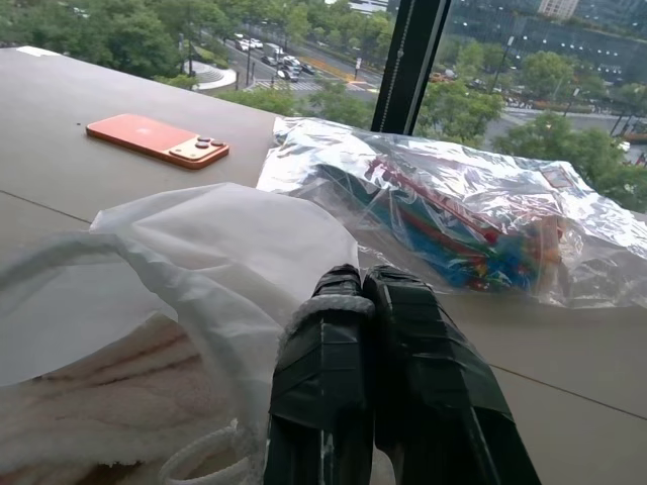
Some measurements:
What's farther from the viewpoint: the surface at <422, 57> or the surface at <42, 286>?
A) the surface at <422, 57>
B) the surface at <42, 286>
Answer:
A
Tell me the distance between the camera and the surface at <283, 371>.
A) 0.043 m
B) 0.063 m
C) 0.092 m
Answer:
B
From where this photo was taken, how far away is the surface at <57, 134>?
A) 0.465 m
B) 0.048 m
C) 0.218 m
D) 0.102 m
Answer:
A
